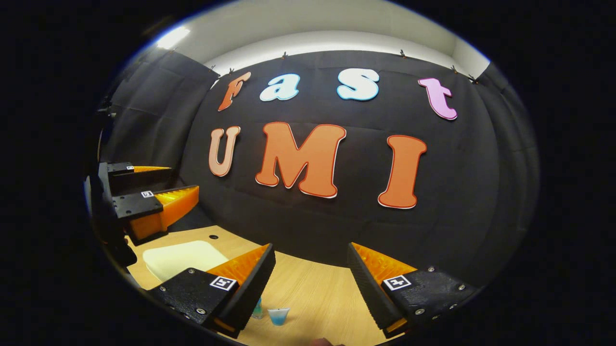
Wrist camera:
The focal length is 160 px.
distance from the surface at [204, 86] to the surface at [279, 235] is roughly 150.2 cm
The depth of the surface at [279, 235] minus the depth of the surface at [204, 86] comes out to -27.1 cm.
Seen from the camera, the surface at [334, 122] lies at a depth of 56.1 cm.
